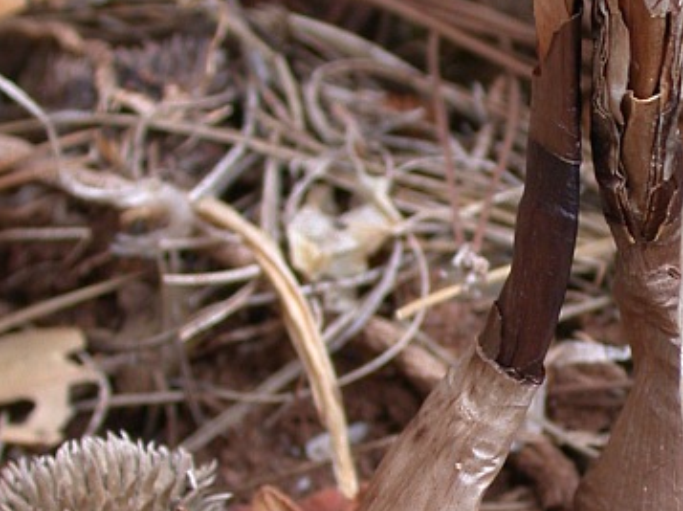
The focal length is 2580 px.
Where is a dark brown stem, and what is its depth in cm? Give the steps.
Pixel: (542, 217)
Edges: (519, 374), (576, 10)
Span in pixels = sqrt((576 - 519)^2 + (374 - 10)^2) = 368 px
True span: about 3.1 cm
Depth = focal length * true span / span in pixels = 2580 * 3.1 / 368 = 21.7 cm
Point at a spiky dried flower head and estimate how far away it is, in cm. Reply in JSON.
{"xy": [94, 502], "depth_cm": 23.9}
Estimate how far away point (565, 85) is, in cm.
21.0
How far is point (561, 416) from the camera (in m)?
0.28
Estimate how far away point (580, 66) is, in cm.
21.0
